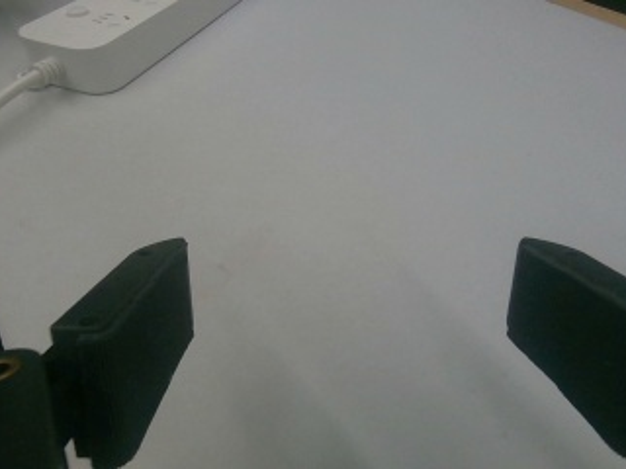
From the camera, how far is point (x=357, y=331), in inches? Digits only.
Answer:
6.6
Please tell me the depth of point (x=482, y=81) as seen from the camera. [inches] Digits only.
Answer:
12.2
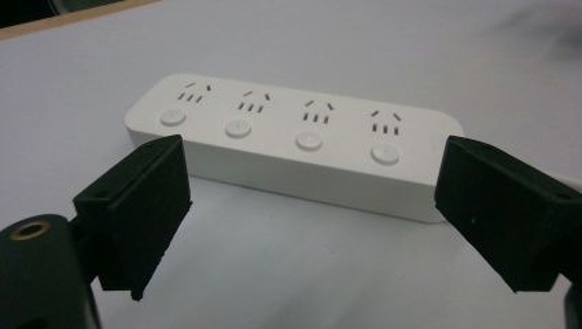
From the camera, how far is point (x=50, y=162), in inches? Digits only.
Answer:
7.8
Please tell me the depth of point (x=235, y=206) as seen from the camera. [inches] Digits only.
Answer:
6.9
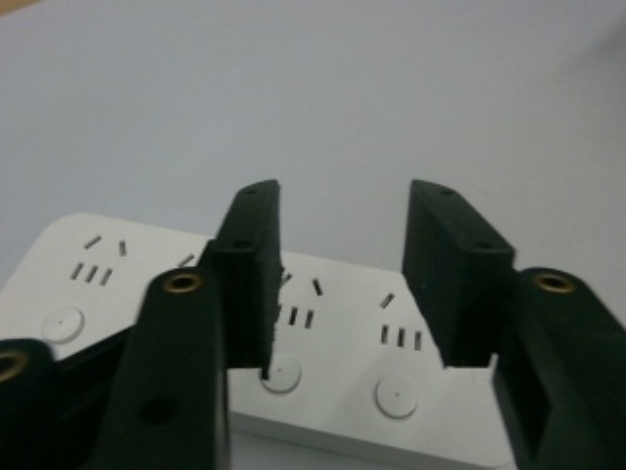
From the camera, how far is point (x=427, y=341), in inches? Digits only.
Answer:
6.4
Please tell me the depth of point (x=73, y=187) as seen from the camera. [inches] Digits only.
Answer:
9.4
